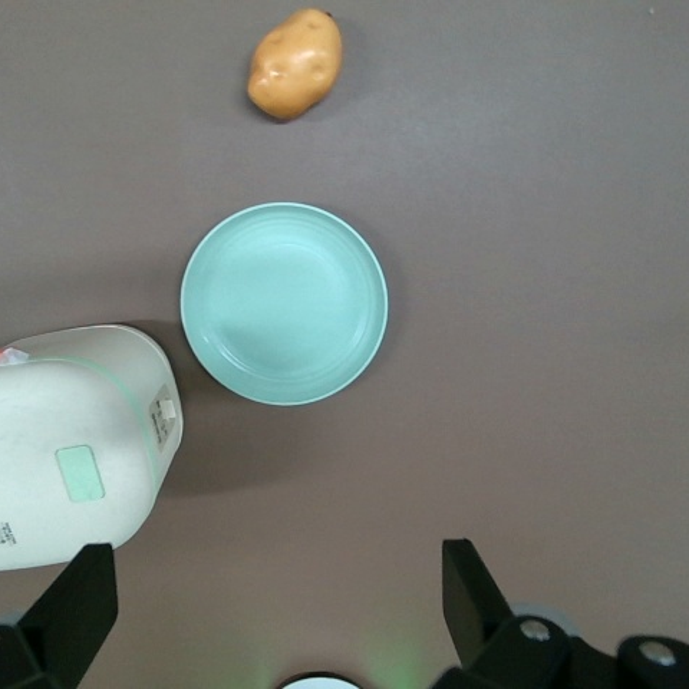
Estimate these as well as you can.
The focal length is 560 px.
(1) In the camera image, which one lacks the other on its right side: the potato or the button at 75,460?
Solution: the potato
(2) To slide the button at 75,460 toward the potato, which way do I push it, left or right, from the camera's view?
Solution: right
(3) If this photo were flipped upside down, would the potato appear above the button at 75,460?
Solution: no
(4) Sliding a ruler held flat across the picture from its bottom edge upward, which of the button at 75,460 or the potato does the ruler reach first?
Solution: the button
